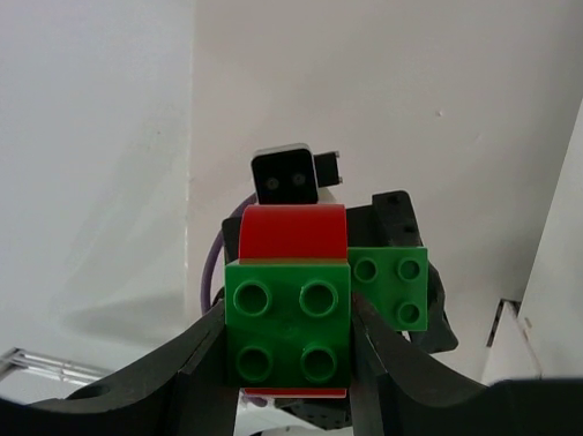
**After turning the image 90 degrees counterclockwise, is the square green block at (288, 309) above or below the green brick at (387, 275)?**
Below.

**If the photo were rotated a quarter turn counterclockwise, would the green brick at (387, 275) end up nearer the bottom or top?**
Top.

